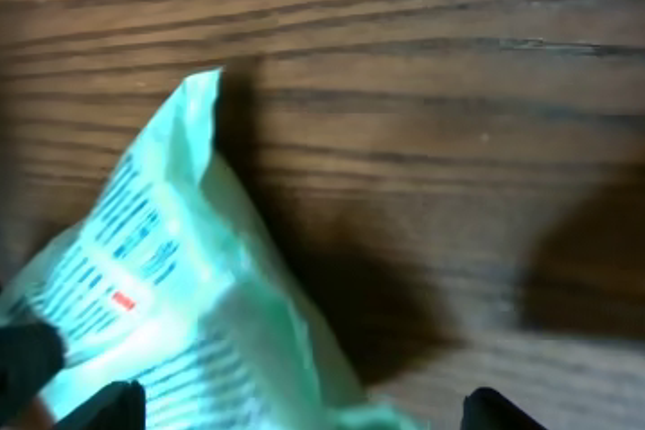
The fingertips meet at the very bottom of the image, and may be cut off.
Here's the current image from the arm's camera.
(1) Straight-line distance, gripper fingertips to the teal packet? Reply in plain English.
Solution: That's about 4.3 centimetres.
